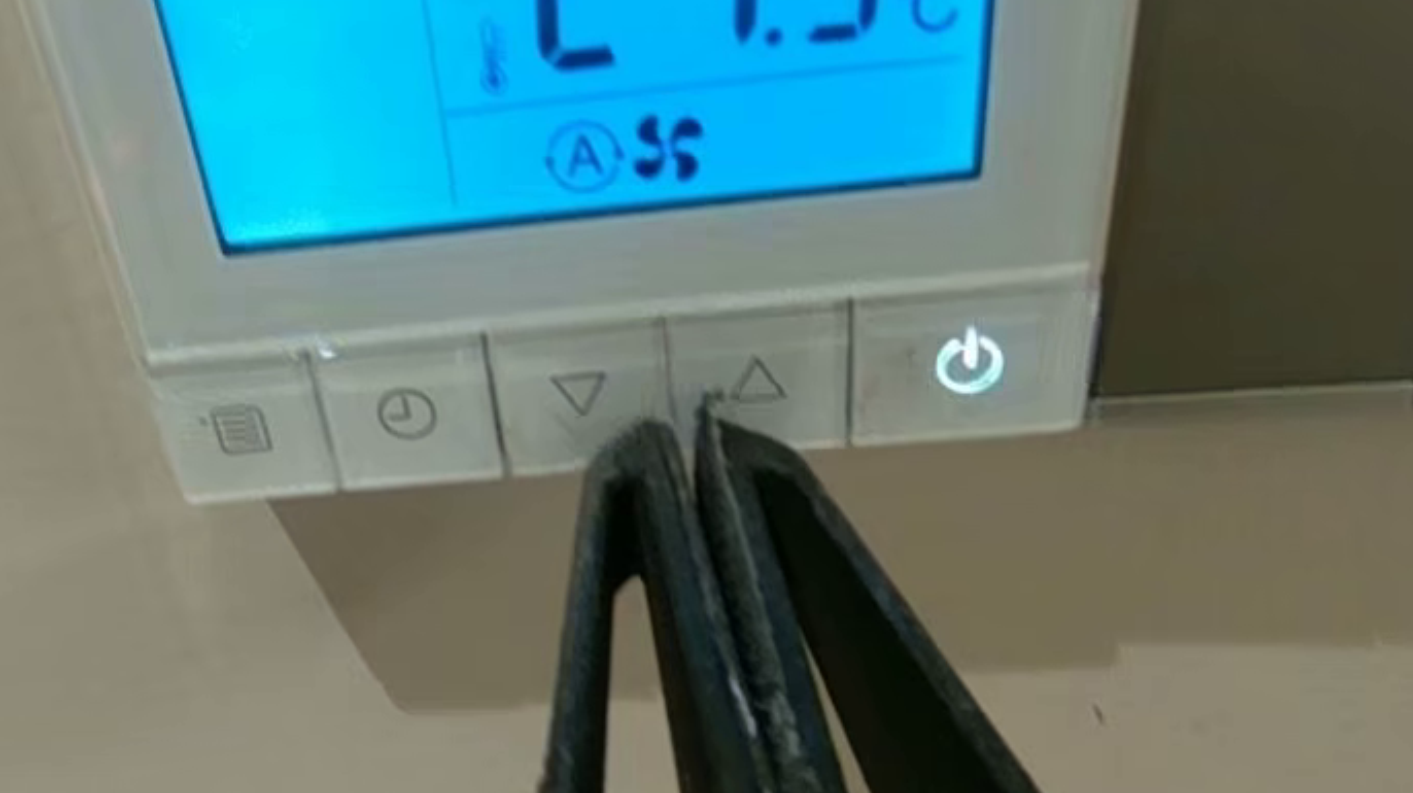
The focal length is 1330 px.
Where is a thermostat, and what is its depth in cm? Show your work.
Pixel: (586, 85)
Endpoints: (77, 145), (1115, 145)
Size in the image = 1115 - 77 = 1038 px
Actual size: about 8.7 cm
Depth = focal length * actual size / size in the image = 1330 * 8.7 / 1038 = 11.1 cm
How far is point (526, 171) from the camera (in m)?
0.114
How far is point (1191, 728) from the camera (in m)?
0.169
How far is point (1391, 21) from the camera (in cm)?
10.6
